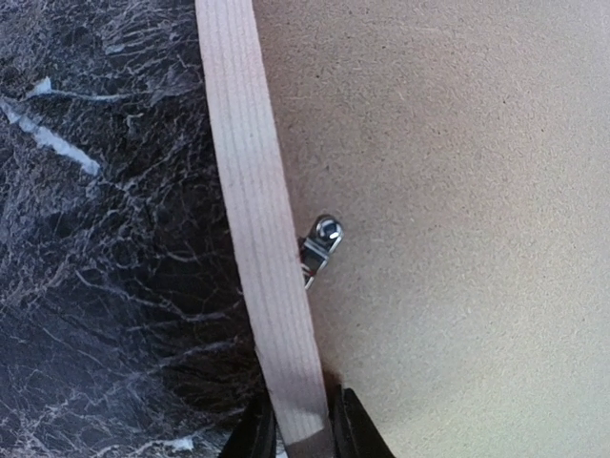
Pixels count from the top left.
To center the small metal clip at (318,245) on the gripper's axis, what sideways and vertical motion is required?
Go 0.4 centimeters right and 4.6 centimeters up.

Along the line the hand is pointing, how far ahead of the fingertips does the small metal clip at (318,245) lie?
Approx. 1.8 centimeters.

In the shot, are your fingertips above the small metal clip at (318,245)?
No.

